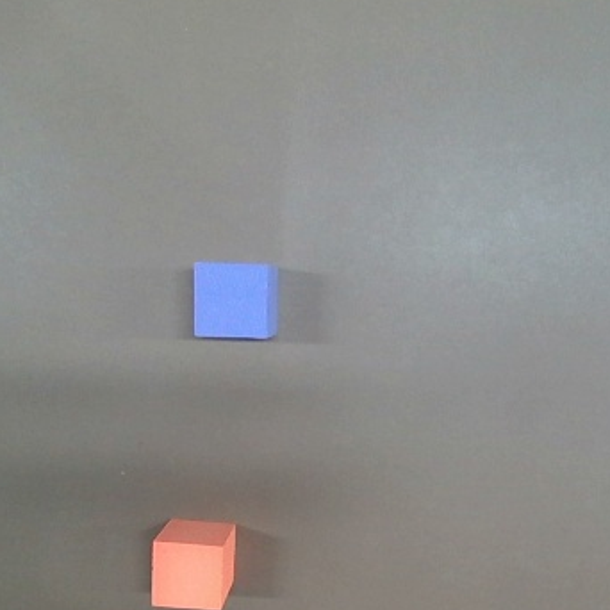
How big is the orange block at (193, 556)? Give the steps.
Physical span ≈ 7.6 cm
Edge pixels: (189, 607), (196, 521)
Span in the image = √((196 - 189)² + (607 - 521)²) = 86 px
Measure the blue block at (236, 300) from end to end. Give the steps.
Physical span ≈ 6.6 cm
Edge pixels: (195, 300), (277, 300)
Span in the image = 277 - 195 = 82 px
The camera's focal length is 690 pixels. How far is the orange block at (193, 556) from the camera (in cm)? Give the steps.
Depth = focal length × physical span / span in the image = 690 × 7.6 / 86 = 61.0 cm
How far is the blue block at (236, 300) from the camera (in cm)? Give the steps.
Depth = focal length × physical span / span in the image = 690 × 6.6 / 82 = 55.5 cm
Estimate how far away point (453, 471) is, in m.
0.641
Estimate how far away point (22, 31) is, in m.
0.578
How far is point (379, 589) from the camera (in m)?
0.663
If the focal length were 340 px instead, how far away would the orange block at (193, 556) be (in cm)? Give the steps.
Depth = focal length × physical span / span in the image = 340 × 7.6 / 86 = 30.0 cm
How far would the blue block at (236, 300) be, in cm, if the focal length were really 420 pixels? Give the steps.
Depth = focal length × physical span / span in the image = 420 × 6.6 / 82 = 33.8 cm
